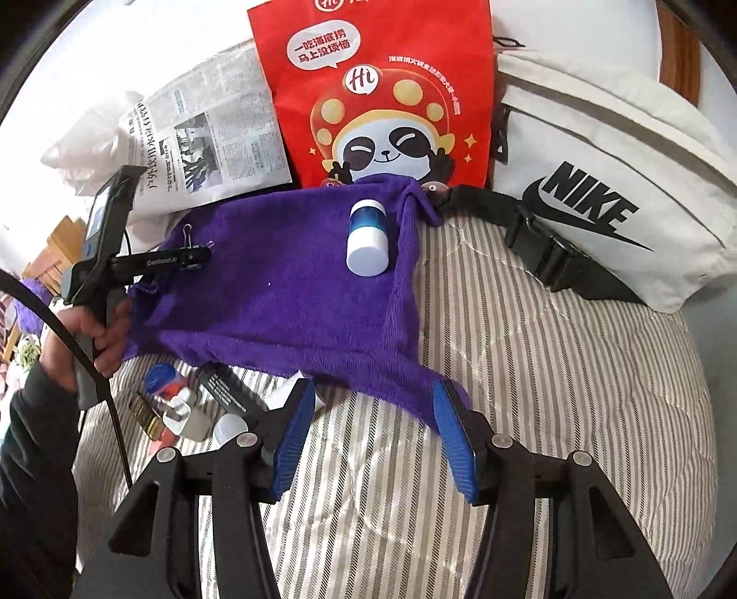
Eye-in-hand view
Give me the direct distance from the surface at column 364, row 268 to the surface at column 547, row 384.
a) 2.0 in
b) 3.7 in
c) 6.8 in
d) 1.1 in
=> c) 6.8 in
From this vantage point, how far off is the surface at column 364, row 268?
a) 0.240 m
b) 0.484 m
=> a) 0.240 m
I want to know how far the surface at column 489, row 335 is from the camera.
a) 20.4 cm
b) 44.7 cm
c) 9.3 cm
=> a) 20.4 cm
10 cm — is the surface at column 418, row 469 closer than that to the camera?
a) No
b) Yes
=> a) No
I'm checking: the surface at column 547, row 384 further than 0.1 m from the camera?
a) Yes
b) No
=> a) Yes
